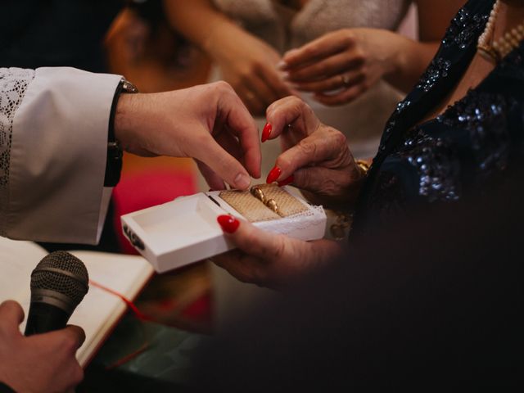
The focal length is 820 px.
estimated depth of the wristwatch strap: 708mm.
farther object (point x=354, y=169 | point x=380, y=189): Point x=354, y=169.
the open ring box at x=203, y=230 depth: 656mm.
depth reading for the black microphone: 638mm.
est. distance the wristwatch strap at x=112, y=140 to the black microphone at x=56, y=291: 145mm.
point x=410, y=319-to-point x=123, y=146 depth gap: 276mm.
